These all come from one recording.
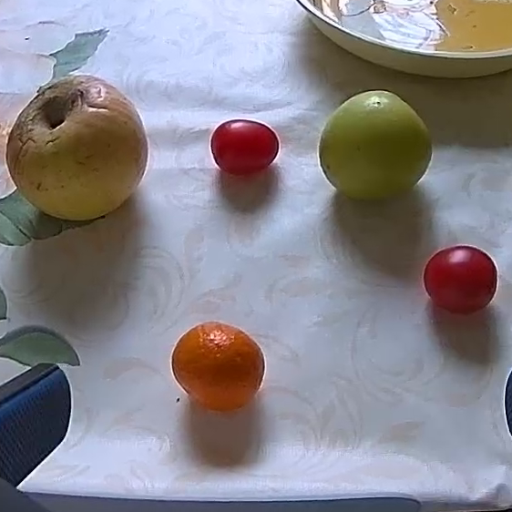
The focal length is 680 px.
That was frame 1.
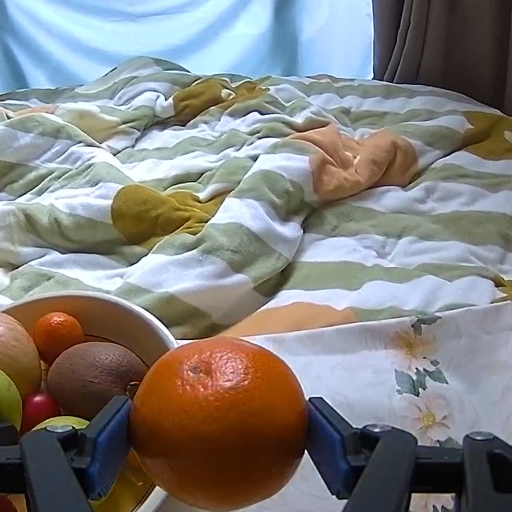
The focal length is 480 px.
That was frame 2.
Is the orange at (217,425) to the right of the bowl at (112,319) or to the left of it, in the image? right
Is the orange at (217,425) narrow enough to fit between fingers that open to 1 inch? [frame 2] no
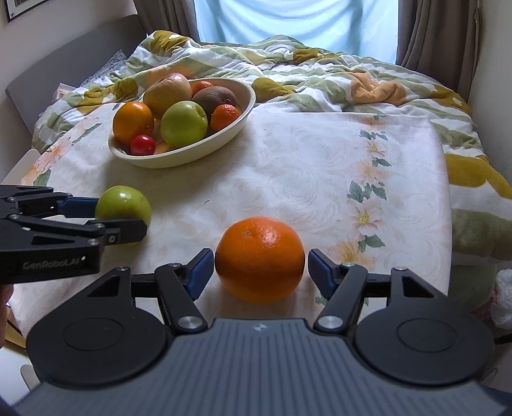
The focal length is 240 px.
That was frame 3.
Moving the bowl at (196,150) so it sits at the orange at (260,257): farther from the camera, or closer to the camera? closer
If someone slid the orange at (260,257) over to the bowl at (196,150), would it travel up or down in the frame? up
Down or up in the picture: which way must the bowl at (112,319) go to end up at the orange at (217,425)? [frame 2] down
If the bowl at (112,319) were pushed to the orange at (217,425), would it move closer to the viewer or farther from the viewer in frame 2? closer
